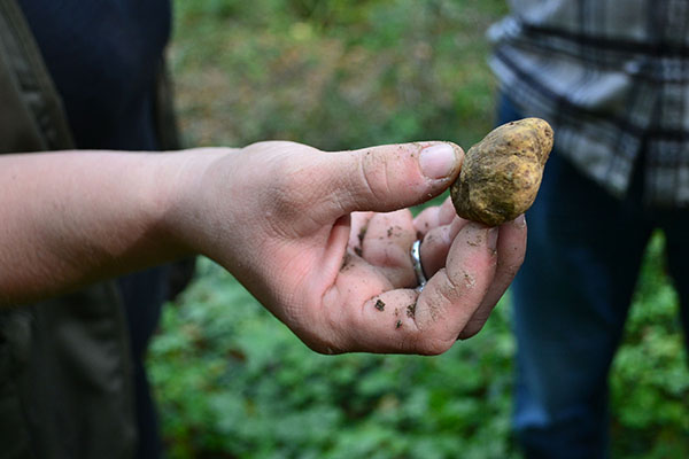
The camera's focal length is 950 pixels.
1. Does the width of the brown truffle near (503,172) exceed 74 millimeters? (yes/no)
no
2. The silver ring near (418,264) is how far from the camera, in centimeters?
About 39.3 centimeters from the camera.
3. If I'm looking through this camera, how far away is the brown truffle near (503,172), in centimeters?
36.4 centimeters or so.
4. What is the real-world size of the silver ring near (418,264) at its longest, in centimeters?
Looks like 2.0 centimeters.
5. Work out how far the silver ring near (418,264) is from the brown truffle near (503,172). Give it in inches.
My estimate is 2.2 inches.
